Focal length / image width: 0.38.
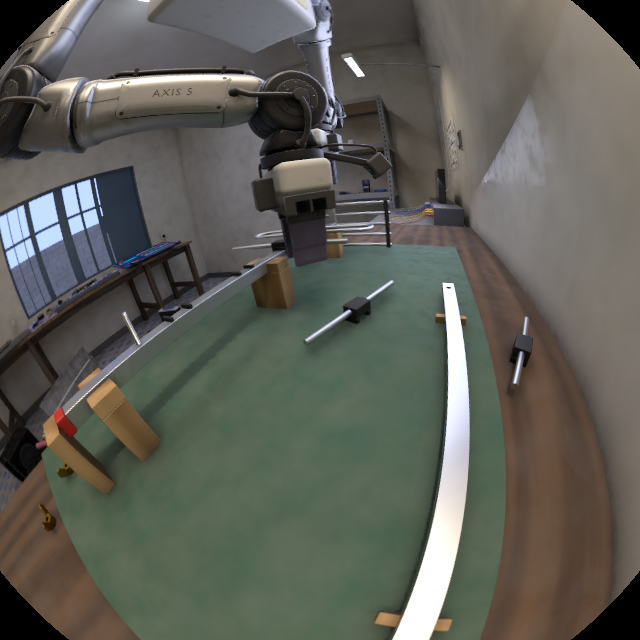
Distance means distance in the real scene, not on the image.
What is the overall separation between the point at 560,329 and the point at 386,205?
441 millimetres

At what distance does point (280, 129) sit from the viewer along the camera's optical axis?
0.18 m

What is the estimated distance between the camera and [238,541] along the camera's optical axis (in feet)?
0.34

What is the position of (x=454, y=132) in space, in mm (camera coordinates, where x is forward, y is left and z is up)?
(872, -698, 973)

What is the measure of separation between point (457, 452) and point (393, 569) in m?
0.08

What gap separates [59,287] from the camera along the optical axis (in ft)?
15.07

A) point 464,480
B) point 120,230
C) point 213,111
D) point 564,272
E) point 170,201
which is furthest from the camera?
point 170,201

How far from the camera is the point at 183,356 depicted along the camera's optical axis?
0.30m

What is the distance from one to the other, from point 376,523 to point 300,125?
32.4 centimetres

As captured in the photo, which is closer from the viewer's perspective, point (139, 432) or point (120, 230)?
point (139, 432)

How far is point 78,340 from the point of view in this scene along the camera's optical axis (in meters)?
1.83

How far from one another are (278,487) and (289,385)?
104mm

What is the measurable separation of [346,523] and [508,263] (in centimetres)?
58.0

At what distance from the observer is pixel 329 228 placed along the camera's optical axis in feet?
1.55

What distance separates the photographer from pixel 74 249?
169.5 cm

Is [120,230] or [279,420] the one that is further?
[120,230]

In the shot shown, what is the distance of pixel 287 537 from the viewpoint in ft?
0.35

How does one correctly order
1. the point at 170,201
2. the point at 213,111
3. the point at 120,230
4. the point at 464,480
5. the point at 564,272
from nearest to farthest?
1. the point at 464,480
2. the point at 213,111
3. the point at 564,272
4. the point at 120,230
5. the point at 170,201

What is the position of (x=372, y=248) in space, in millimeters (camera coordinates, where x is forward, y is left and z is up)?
(611, -137, 187)

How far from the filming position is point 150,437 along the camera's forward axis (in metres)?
0.17

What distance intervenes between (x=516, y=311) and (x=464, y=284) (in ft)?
0.34

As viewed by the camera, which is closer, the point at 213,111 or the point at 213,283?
the point at 213,111

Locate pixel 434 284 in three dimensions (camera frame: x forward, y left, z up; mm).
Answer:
(379, -193, 60)
